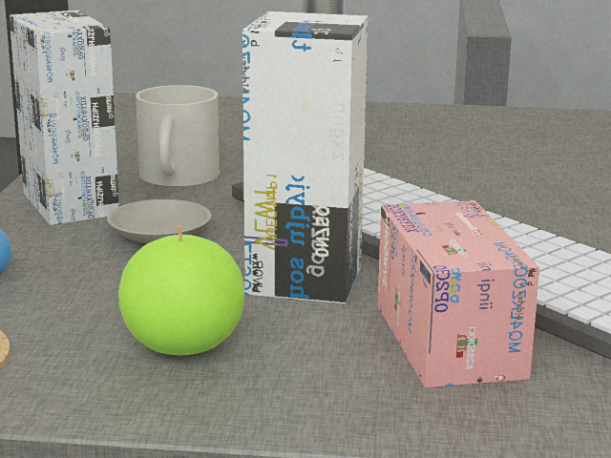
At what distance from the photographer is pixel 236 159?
1.15 m

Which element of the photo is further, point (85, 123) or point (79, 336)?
point (85, 123)

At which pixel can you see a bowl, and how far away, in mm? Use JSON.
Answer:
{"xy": [158, 218], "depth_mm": 974}

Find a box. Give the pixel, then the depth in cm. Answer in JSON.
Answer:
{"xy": [304, 154], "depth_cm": 79.1}

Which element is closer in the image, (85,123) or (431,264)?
(431,264)

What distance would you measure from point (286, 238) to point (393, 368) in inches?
5.39

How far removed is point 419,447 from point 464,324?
0.09 metres

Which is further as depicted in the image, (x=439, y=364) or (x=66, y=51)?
(x=66, y=51)

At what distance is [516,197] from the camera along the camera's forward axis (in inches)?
41.32

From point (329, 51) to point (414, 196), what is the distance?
0.873ft

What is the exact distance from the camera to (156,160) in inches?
42.02

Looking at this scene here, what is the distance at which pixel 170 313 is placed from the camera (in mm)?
706

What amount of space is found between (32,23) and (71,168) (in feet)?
0.41

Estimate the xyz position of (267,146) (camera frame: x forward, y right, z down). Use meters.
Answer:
(0.794, -0.026, -0.057)

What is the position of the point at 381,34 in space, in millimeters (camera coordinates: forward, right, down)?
(3822, 254, -650)

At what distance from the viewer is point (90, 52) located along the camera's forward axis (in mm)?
936

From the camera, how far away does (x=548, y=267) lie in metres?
0.85

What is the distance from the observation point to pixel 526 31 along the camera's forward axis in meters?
3.73

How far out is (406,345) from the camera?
747mm
